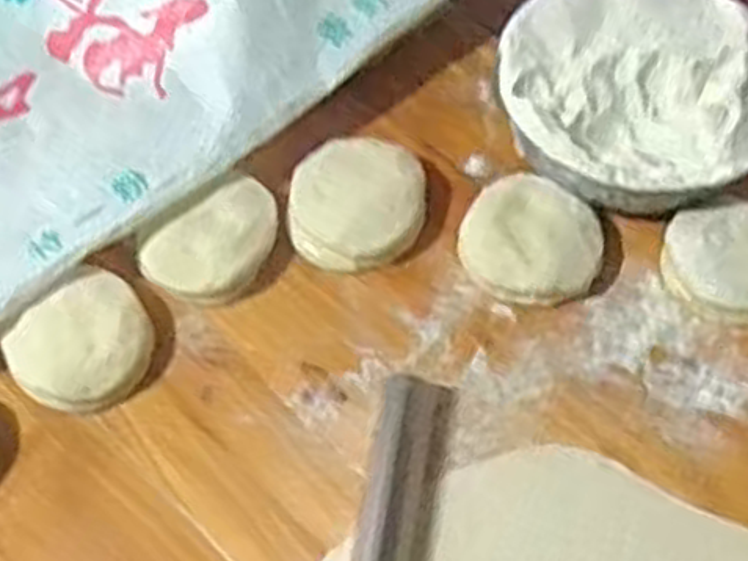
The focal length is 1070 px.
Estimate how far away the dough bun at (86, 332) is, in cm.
69.7
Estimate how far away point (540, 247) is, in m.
0.71
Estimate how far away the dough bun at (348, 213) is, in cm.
74.8
